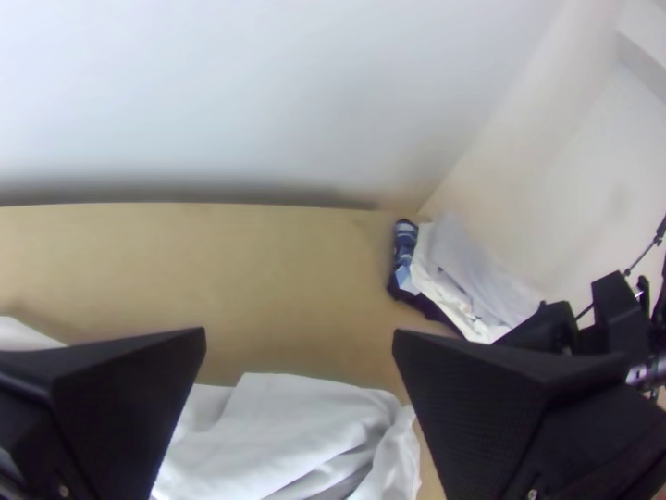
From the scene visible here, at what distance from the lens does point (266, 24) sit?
0.416 metres

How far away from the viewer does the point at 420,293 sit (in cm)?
50.4

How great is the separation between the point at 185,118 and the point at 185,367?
20.48 inches

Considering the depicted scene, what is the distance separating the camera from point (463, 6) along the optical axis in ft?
1.719

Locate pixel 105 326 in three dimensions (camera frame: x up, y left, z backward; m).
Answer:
(-0.075, 0.220, -0.248)

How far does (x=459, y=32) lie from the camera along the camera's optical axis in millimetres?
583

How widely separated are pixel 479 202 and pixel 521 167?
0.634 feet

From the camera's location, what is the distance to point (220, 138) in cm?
55.1

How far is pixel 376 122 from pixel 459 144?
393 millimetres

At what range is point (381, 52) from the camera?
1.826ft

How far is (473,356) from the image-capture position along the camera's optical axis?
0.066 meters

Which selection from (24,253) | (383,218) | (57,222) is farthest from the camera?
(383,218)

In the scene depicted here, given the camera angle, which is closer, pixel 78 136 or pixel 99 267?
pixel 99 267

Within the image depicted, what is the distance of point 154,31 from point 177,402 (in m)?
0.500

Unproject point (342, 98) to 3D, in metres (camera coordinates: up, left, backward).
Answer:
(0.314, -0.026, -0.612)

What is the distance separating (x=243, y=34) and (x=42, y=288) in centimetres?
46.0

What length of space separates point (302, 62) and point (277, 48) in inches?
2.23

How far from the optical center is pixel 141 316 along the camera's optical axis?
0.279 meters

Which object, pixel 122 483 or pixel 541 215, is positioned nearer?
pixel 122 483

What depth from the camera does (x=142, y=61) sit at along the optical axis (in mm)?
363

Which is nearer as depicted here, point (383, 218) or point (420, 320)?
point (420, 320)

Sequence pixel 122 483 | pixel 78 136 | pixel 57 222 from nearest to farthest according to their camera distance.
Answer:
pixel 122 483 < pixel 57 222 < pixel 78 136

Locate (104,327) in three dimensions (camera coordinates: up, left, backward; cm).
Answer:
(-7.6, 22.1, -24.7)
